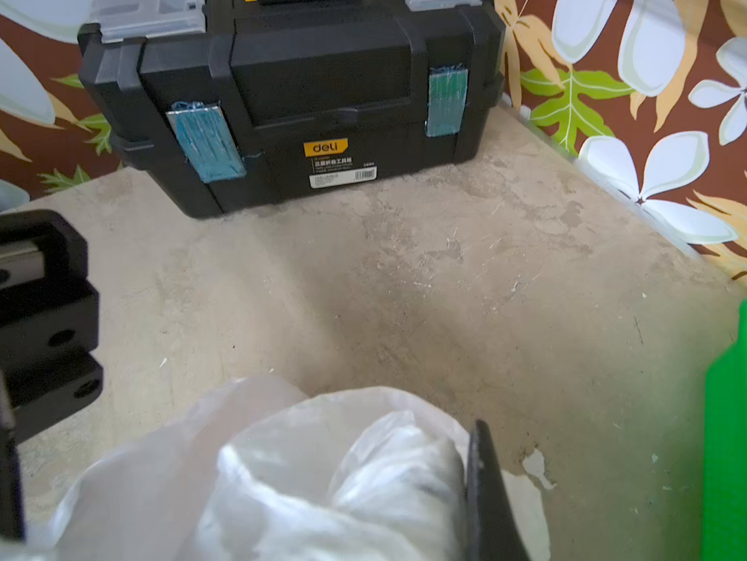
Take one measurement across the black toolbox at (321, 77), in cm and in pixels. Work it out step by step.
True size ≈ 38.4 cm
Edges: (96, 102), (499, 59)
Size in the image = √((499 − 96)² + (102 − 59)²) = 405 px
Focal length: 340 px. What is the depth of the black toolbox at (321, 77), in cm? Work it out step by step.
Depth = focal length × true size / size in the image = 340 × 38.4 / 405 = 32.2 cm
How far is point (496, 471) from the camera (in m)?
0.076
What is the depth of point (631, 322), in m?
0.377
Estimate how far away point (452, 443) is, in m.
0.087
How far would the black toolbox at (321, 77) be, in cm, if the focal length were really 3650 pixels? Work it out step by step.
Depth = focal length × true size / size in the image = 3650 × 38.4 / 405 = 346.1 cm
